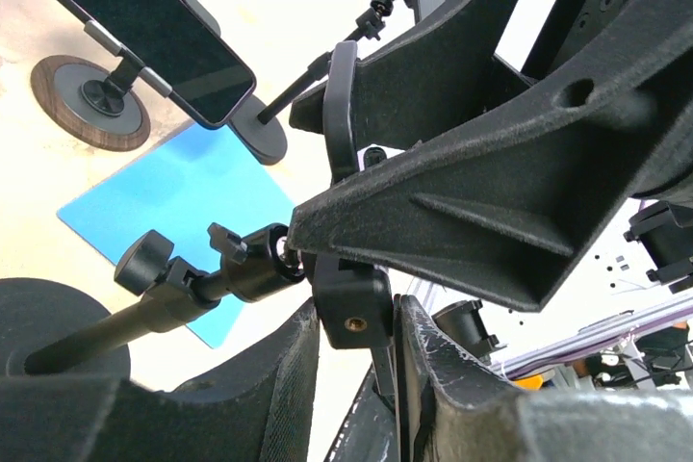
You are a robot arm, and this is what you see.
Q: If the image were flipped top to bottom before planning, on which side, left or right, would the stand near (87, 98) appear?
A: left
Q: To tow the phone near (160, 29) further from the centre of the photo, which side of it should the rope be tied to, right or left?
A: left
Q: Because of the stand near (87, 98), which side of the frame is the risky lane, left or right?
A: left
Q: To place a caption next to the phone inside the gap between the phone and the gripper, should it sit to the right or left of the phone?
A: right
